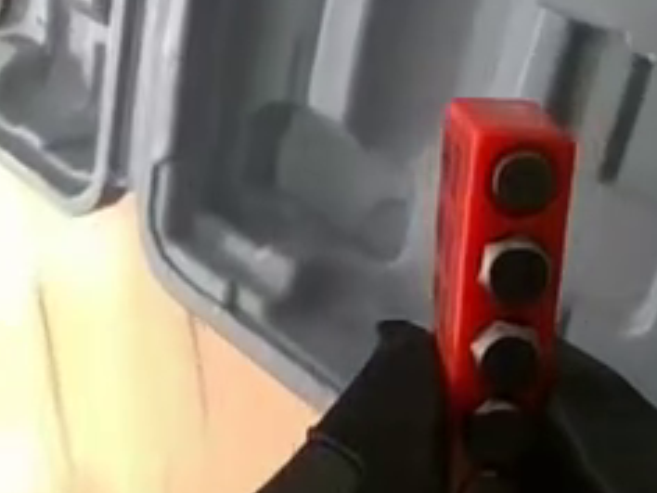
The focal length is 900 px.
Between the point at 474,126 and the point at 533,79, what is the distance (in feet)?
0.137

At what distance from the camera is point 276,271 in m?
0.145

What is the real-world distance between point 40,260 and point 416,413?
17.5cm

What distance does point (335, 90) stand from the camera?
5.53 inches

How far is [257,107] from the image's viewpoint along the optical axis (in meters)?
0.148

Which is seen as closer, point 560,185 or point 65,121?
point 560,185

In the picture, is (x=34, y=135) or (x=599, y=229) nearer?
(x=599, y=229)

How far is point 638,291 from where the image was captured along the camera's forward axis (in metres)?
0.112

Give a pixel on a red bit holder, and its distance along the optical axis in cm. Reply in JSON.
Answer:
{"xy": [496, 265], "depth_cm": 8.0}

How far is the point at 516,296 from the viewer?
0.081m

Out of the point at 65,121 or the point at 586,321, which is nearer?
the point at 586,321

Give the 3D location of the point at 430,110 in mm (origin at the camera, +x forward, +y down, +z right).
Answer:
(133, -20, 15)

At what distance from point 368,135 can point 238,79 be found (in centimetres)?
2.3

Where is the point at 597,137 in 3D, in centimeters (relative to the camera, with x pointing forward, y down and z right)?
(11.3, -1.4, 3.5)

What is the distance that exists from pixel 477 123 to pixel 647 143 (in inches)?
1.53

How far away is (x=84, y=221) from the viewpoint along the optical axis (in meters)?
0.215

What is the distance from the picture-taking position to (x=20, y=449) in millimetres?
266

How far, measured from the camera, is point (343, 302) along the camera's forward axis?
0.142 metres
